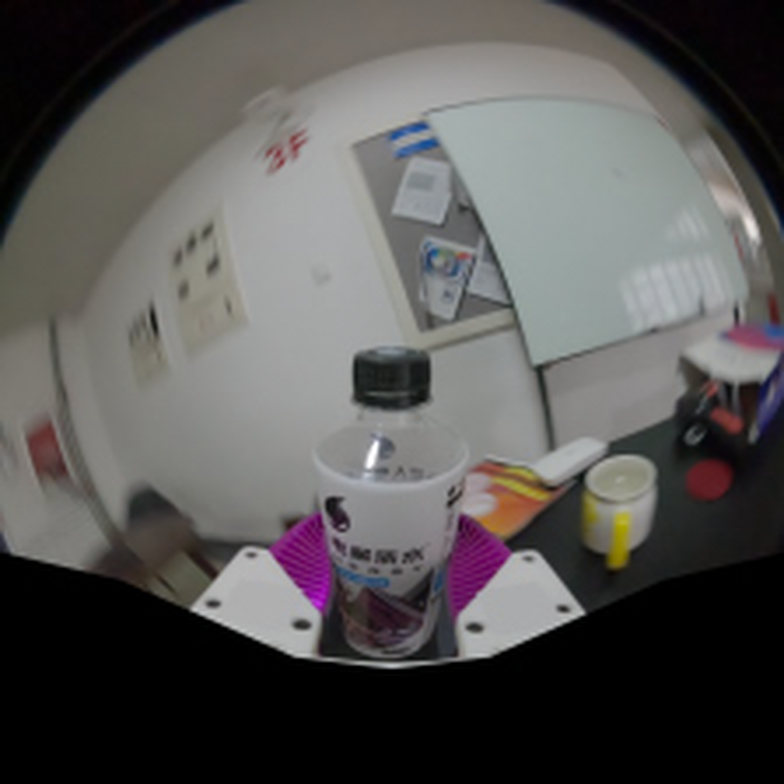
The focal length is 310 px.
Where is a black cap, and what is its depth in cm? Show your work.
Pixel: (390, 376)
Opposite edges: (355, 378), (428, 378)
Size in the image = 428 - 355 = 73 px
True size ≈ 2.4 cm
Depth = focal length · true size / size in the image = 310 · 2.4 / 73 = 10.2 cm
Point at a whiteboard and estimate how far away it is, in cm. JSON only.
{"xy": [596, 218], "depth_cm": 60.0}
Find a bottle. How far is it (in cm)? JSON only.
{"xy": [390, 509], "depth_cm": 9.1}
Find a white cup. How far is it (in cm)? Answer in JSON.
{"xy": [621, 488], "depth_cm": 24.3}
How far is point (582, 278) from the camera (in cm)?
64.4
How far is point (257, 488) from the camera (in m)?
1.605
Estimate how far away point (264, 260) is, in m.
1.273
